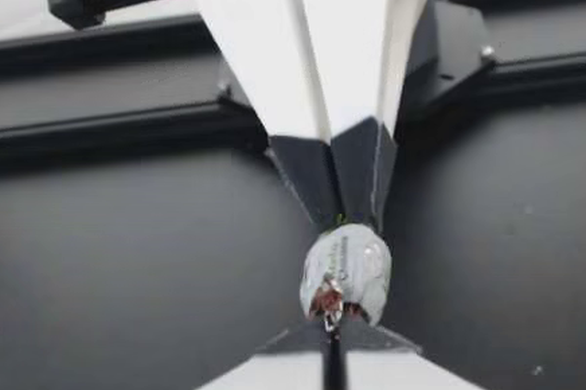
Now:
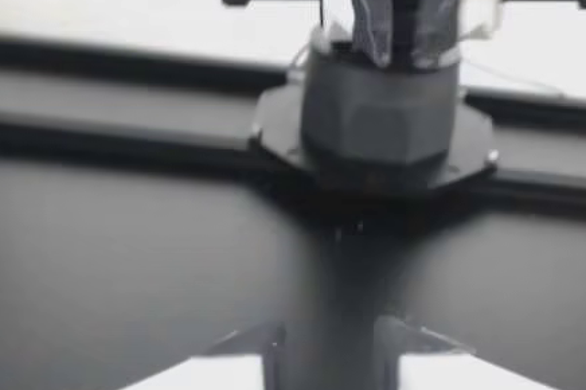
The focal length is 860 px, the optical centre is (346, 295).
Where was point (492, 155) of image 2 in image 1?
[486, 51]
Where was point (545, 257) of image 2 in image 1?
[567, 151]
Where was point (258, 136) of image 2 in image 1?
[227, 92]
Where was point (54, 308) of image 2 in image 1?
[44, 335]
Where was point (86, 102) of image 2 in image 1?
[49, 100]
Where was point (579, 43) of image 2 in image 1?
out of view
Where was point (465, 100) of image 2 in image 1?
out of view
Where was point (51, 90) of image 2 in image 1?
[11, 96]
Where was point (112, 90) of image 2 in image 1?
[73, 80]
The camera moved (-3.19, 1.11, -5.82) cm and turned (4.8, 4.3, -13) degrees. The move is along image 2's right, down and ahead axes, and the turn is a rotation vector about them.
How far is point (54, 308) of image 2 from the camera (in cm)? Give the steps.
Same point in image 1: (44, 335)
Lens distortion: small
Without the rotation = (44, 335) rotated by (-4.8, -4.3, 13) degrees = (-41, 330)
Disparity in x = -41 - 54 = -95 px
Pixels from centre = -41 - 346 = -387 px
Depth = (focal length * move right - pixels from centre * move ahead) / disparity = (860 * (-3.19) - (-387) * (-5.82)) / (-95) = (-2743.4 - 2252.34) / (-95) = -4995.74 / (-95) = 52.6 cm
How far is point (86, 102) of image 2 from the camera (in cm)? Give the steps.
Same point in image 1: (49, 100)
Lens distortion: small
Without the rotation = (49, 100) rotated by (-4.8, -4.3, 13) degrees = (26, 101)
Disparity in x = 26 - 86 = -60 px
Pixels from centre = 26 - 346 = -320 px
Depth = (focal length * move right - pixels from centre * move ahead) / disparity = (860 * (-3.19) - (-320) * (-5.82)) / (-60) = (-2743.4 - 1862.4) / (-60) = -4605.8 / (-60) = 76.8 cm
